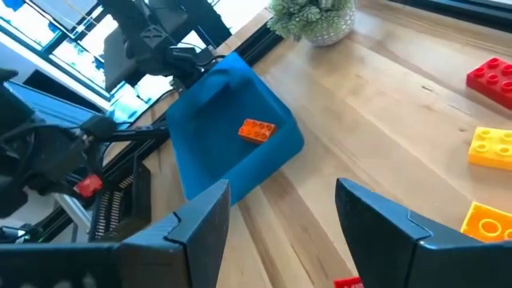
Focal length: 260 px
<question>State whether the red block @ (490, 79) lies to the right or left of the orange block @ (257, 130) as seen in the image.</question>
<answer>right</answer>
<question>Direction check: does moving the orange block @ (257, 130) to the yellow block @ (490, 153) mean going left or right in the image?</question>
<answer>right</answer>
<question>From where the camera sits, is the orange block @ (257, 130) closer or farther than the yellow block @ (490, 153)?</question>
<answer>farther</answer>
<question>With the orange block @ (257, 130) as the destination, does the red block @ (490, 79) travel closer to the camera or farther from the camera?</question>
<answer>farther</answer>
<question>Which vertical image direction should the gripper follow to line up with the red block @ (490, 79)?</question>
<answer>up</answer>
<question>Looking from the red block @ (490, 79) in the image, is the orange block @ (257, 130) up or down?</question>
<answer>down</answer>
